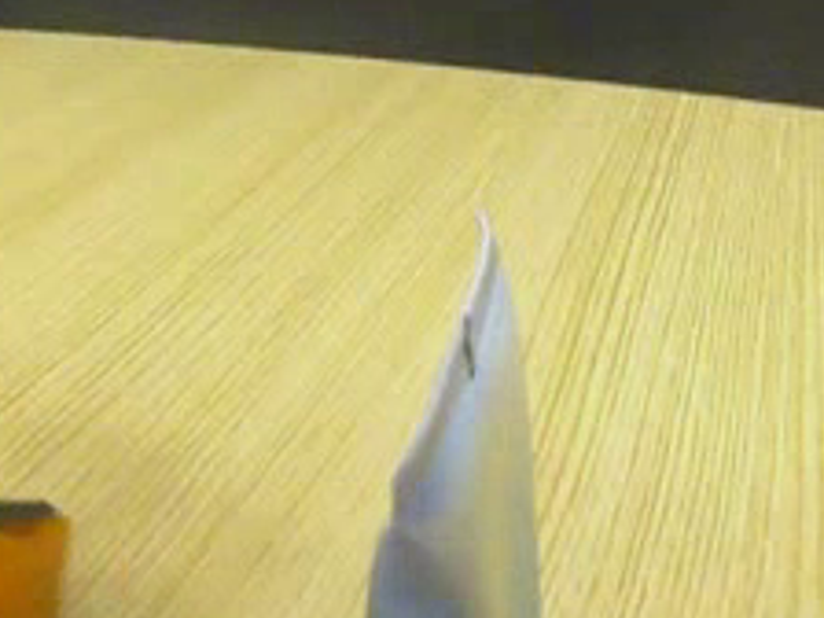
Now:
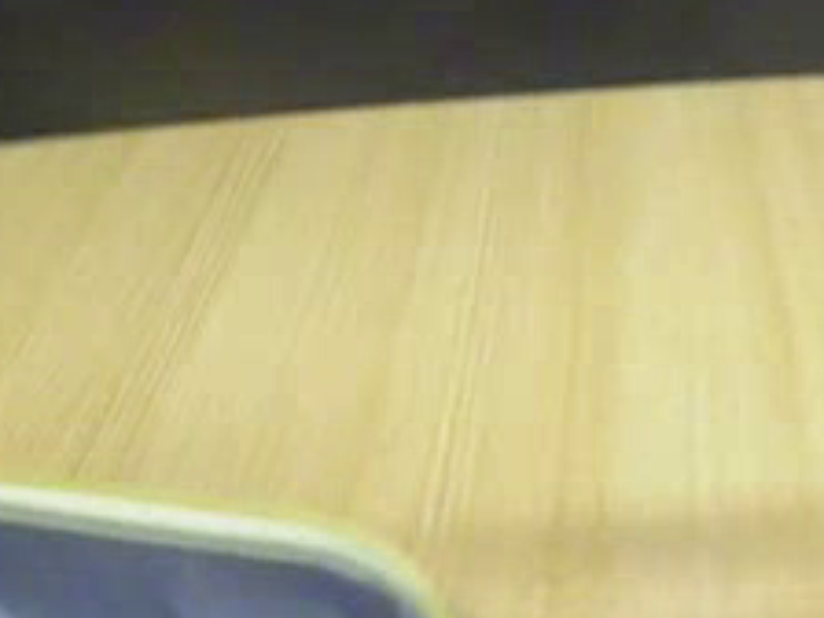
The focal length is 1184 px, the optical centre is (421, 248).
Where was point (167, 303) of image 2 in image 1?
out of view
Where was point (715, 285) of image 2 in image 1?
[216, 162]
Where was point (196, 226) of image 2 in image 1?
out of view
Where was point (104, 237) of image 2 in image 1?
out of view
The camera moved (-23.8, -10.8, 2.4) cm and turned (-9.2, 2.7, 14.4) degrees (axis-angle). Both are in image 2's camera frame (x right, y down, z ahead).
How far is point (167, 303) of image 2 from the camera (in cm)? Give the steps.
Match in image 1: out of view, so can't triangulate
Depth ≈ 49.9 cm
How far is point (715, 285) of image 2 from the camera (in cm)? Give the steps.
Match in image 1: (216, 162)
Lens distortion: too large to triangulate
Depth ≈ 44.7 cm
